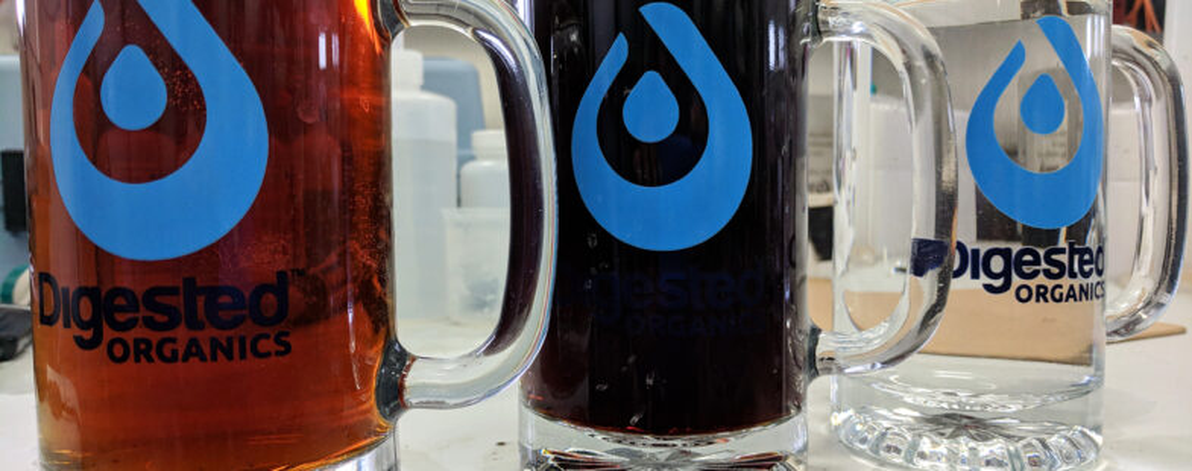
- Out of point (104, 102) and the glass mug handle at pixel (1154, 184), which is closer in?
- Point (104, 102) is closer to the camera.
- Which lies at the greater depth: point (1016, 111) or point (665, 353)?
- Point (1016, 111) is deeper.
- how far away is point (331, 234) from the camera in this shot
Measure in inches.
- 10.9in from the camera.
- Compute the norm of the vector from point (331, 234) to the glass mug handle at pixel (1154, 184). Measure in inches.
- About 11.5in.
